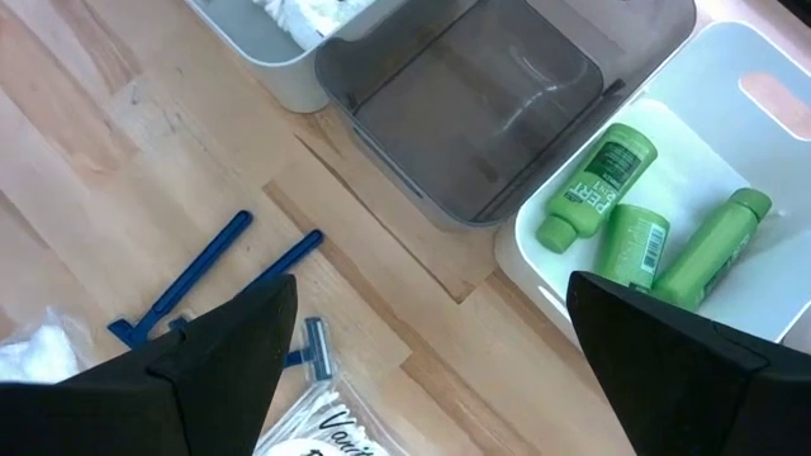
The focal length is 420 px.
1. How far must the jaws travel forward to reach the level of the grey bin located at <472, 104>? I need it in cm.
22.2
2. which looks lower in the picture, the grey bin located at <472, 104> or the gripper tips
the gripper tips
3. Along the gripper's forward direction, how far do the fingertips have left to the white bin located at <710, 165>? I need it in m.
0.201
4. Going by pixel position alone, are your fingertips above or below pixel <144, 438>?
above
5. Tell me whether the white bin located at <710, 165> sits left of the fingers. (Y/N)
N
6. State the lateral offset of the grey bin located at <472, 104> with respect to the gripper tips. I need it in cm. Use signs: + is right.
4.0
